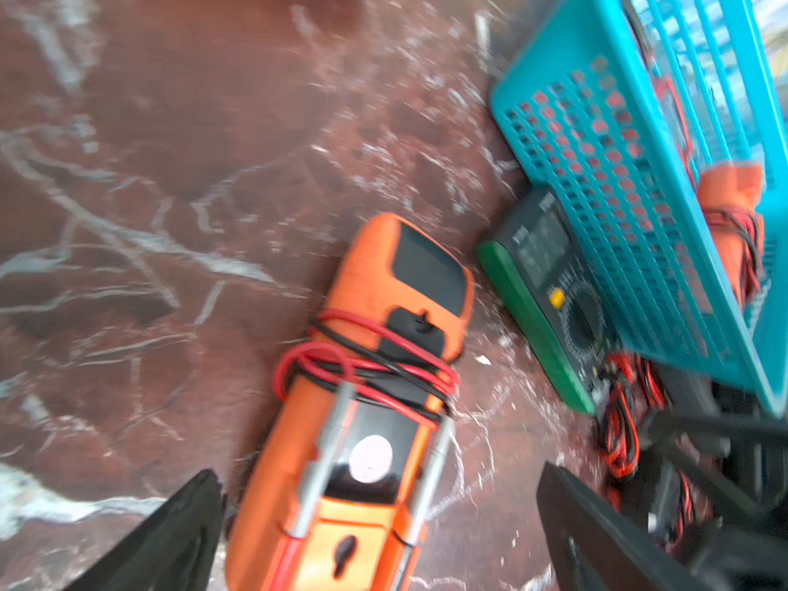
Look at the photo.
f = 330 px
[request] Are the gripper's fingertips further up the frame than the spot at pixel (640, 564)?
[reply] Yes.
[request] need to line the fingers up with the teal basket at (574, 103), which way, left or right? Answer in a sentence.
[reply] In the photo, the teal basket is found to the right of the gripper.
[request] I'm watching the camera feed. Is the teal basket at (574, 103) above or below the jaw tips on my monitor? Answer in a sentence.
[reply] In the image, the teal basket at (574, 103) is above the jaw tips.
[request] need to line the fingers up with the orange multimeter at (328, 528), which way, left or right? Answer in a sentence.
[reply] In the photo, the orange multimeter at (328, 528) is found to the left of the gripper.
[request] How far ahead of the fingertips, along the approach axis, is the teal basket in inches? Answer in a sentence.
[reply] For the fingertips to be even with the teal basket, the arm must advance 6.8in.
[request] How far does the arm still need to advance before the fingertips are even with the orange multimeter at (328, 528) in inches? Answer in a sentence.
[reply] The forward distance from the fingertips along the gripper's axis to the orange multimeter at (328, 528) is 0.8in.
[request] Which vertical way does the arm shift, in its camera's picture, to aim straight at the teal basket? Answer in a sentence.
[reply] In the camera picture, the vertical way to aim at the teal basket is up.
